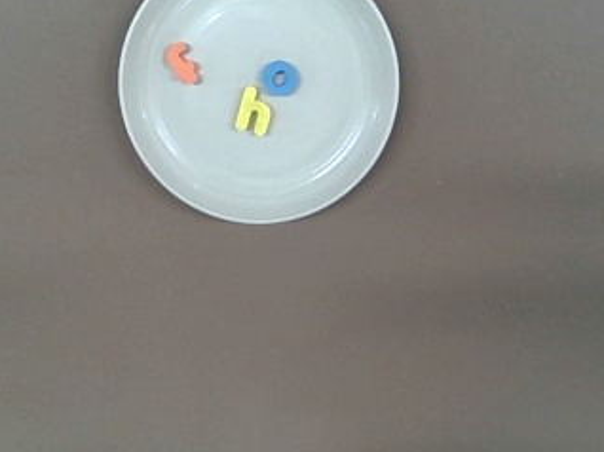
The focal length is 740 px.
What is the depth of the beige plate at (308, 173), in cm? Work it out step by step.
Real span ≈ 20.0 cm
Edges: (118, 82), (399, 82)
Apparent span = 399 − 118 = 281 px
Depth = focal length × real span / apparent span = 740 × 20.0 / 281 = 52.7 cm
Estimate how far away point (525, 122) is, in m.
0.551
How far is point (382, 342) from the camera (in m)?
0.600
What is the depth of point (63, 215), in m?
0.574
